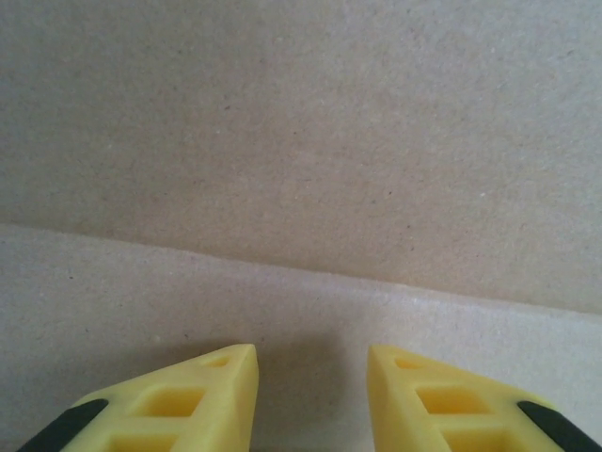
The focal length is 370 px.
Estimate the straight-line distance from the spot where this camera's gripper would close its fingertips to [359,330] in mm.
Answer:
16

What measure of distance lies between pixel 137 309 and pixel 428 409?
0.07m

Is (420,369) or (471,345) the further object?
(471,345)

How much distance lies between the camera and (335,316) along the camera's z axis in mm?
97

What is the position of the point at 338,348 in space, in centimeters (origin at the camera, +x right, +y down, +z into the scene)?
(0.9, 3.2, 9.8)

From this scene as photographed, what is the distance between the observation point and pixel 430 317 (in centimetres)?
10.2

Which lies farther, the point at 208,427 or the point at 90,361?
the point at 90,361

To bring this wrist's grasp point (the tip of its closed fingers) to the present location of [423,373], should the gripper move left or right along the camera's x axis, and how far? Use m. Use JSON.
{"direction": "right", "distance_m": 0.022}

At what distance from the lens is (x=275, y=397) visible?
0.316 feet

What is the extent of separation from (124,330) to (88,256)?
2.0 centimetres

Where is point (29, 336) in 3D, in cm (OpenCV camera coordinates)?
(-6.4, 2.5, 8.4)

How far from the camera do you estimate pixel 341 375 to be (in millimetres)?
99

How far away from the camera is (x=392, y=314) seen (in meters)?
0.10

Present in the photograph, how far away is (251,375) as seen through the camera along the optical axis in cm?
8.5

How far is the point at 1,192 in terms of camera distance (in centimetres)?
8.0

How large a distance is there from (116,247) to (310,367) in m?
0.06

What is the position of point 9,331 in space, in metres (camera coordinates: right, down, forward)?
(-0.068, 0.024, 0.083)

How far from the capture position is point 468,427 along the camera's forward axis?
5.6 cm

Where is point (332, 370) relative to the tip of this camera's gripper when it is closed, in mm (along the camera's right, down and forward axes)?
(6, 3, 5)

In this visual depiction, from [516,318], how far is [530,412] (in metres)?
0.06

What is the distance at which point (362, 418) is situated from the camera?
101 mm

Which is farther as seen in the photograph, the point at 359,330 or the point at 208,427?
the point at 359,330

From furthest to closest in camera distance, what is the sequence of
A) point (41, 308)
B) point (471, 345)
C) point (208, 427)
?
point (471, 345) > point (41, 308) > point (208, 427)

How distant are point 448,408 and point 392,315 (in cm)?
3.2

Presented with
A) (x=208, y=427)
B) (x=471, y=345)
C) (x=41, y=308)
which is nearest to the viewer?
(x=208, y=427)

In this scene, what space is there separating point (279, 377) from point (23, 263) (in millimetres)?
66
